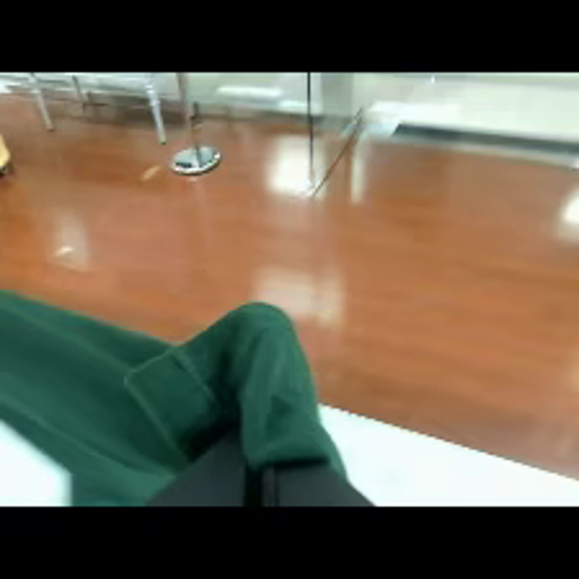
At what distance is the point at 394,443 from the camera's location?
0.818 meters

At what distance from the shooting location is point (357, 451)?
0.811 m

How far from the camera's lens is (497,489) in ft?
2.493

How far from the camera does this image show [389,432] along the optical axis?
2.724 ft

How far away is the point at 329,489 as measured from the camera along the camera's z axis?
14.0cm

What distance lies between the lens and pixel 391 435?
2.710 ft

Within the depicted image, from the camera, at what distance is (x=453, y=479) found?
0.775 metres
